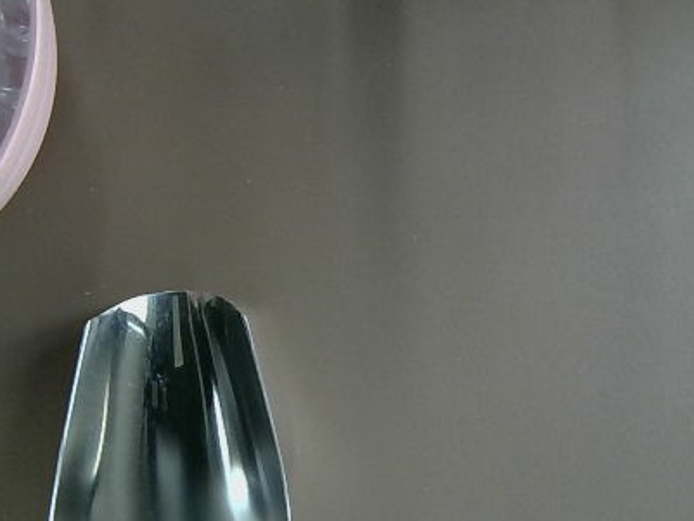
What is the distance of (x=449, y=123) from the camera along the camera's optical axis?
0.363 metres

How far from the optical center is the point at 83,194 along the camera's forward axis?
1.183 feet

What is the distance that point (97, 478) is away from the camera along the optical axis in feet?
1.071

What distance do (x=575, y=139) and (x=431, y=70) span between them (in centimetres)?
7.2

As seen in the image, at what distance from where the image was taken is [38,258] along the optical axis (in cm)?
35.9

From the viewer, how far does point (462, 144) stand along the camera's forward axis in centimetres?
36.3

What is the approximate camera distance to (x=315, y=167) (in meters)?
0.362

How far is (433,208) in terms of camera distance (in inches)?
14.23

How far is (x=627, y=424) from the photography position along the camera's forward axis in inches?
14.07

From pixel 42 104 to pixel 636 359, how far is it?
0.270 meters

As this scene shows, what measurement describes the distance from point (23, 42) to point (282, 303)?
149 mm

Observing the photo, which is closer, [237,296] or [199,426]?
[199,426]

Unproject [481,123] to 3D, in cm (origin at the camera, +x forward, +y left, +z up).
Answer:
(36.4, -6.1, 6.2)

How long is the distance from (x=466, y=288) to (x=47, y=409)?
0.640 feet

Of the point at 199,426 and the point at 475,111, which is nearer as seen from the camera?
the point at 199,426

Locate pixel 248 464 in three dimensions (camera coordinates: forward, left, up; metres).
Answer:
(0.330, 0.041, -0.085)

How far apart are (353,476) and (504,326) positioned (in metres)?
0.095

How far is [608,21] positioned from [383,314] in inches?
6.59

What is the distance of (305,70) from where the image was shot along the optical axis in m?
0.364

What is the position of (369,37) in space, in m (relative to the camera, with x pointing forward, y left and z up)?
(0.365, -0.010, 0.101)
